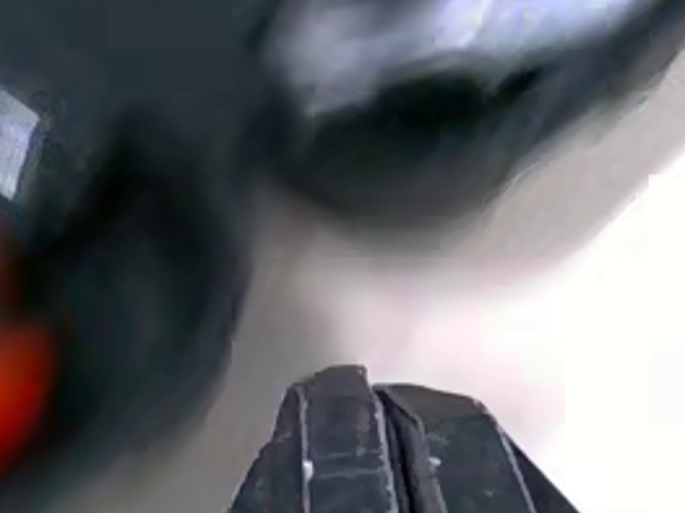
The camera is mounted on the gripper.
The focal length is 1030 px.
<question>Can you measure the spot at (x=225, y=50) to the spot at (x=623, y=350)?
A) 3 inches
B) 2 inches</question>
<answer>A)</answer>
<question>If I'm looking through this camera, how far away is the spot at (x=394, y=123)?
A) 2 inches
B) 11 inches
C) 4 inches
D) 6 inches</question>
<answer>D)</answer>
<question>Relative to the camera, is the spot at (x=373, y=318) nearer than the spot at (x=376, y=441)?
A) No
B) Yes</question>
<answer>A)</answer>
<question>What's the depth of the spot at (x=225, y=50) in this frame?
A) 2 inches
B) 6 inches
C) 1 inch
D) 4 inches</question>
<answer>B)</answer>
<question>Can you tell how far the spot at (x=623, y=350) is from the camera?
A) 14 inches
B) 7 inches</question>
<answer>B)</answer>
